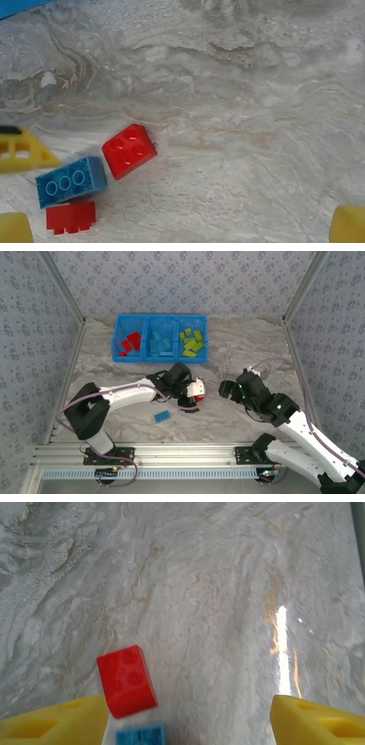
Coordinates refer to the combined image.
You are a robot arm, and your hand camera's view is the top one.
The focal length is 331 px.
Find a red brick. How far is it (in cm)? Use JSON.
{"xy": [129, 149], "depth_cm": 29.1}
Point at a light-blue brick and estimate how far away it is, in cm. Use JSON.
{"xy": [71, 181], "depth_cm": 30.3}
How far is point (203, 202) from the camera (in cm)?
27.6
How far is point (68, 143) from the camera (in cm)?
33.9
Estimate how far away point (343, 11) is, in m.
0.264
